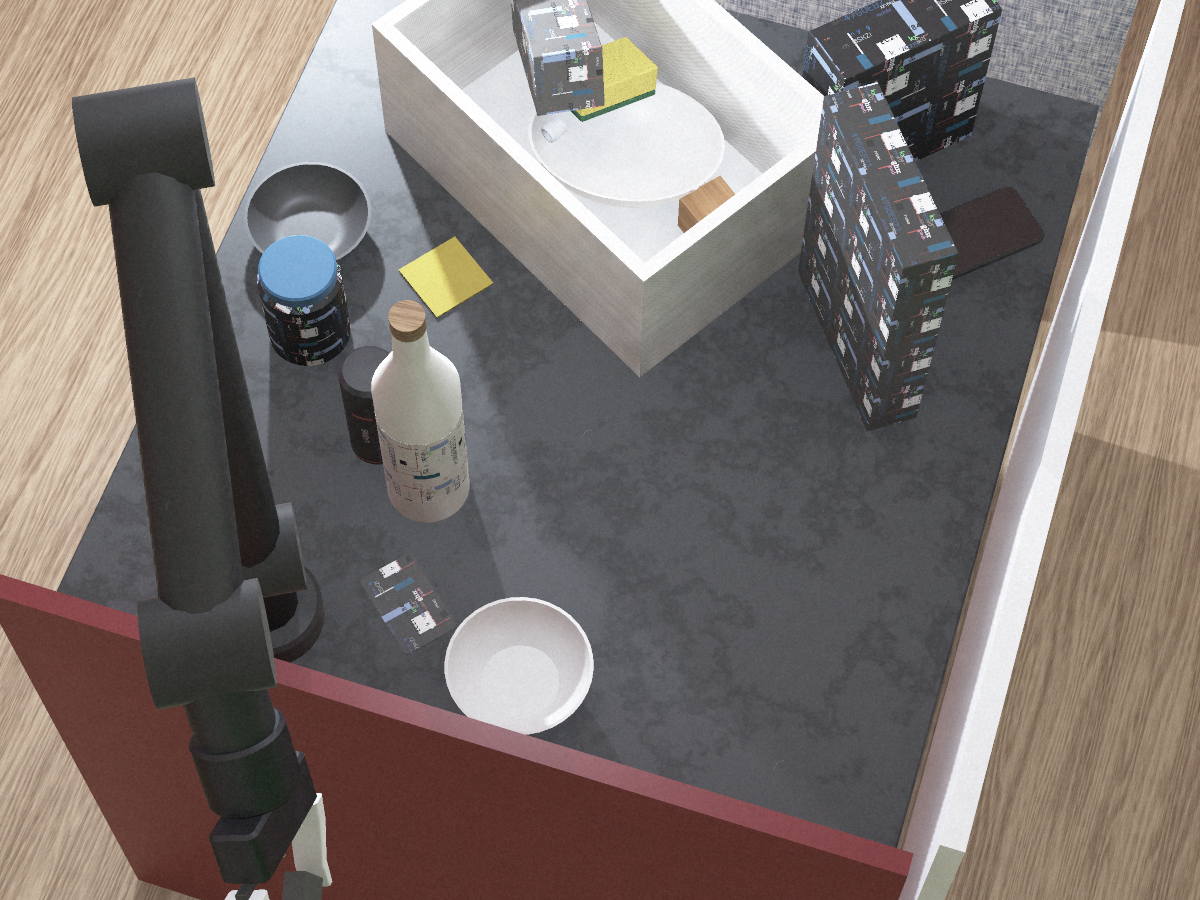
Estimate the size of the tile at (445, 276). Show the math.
True size ~ 6.3 cm
Edges: (418, 293), (473, 260)
Apparent size = sqrt((473 - 418)**2 + (293 - 260)**2) = 64 px
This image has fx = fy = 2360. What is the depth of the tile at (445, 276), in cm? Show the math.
Depth = focal length * true size / apparent size = 2360 * 6.3 / 64 = 232.3 cm
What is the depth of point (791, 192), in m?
2.177
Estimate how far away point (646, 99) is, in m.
2.359
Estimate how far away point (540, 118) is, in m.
2.311
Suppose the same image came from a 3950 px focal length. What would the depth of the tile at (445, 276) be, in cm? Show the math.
Depth = focal length * true size / apparent size = 3950 * 6.3 / 64 = 388.8 cm
